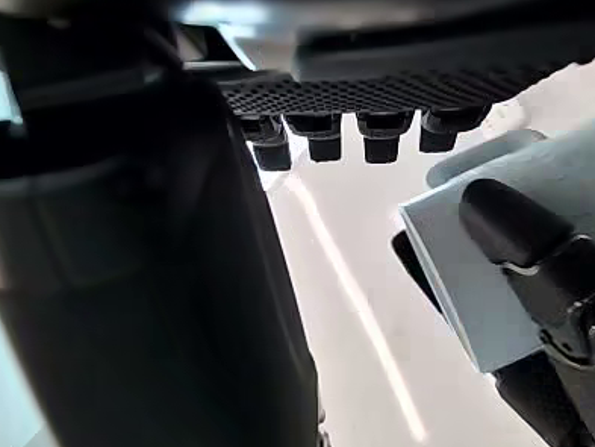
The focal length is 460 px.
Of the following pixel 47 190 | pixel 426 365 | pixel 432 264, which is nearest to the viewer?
pixel 47 190

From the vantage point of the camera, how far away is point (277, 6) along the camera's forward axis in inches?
1.96

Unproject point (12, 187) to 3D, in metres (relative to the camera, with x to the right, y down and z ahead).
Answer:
(-0.027, -0.003, 0.048)

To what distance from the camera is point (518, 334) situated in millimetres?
175

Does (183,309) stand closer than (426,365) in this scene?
Yes

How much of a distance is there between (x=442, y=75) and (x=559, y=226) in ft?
0.29

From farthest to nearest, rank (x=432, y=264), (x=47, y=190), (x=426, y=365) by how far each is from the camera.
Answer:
1. (x=426, y=365)
2. (x=432, y=264)
3. (x=47, y=190)

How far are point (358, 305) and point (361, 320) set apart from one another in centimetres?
2.8

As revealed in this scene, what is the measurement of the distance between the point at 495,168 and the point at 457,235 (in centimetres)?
2.8

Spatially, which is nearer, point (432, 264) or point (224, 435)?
point (224, 435)

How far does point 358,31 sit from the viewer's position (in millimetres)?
53

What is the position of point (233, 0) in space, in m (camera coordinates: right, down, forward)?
(-0.006, -0.022, 0.049)

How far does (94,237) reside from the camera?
1.91 inches

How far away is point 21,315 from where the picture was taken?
0.170ft

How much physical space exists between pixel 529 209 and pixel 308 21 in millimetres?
112

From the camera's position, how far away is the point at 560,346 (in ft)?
0.42

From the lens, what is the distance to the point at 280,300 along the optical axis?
0.211 feet

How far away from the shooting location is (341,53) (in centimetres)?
5.7

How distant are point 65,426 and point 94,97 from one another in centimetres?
3.7

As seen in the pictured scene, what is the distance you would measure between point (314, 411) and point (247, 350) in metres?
0.02

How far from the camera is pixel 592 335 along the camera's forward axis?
0.11m

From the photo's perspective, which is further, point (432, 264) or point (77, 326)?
point (432, 264)

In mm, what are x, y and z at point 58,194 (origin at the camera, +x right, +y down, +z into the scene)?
(-23, -3, 47)
